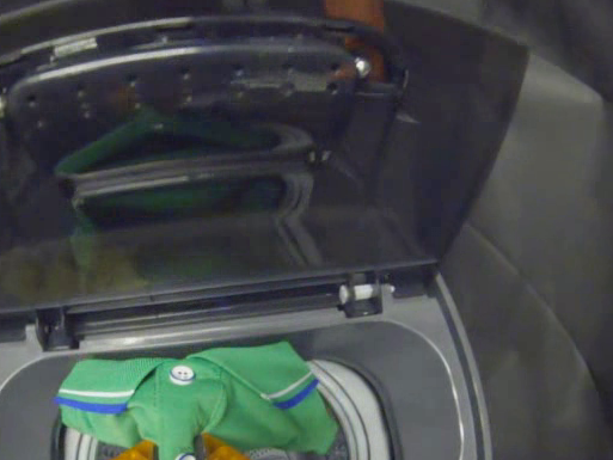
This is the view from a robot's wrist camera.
The washing machine lid @ (173,154) is how far from the camera? (Unit: centimeters) Answer: 17.3cm
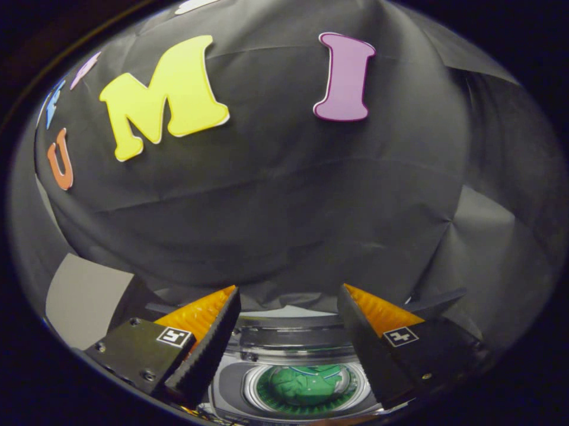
The black cloth booth wall @ (275,207) is how far from the camera? (Unit: centimeters) Answer: 51.6cm
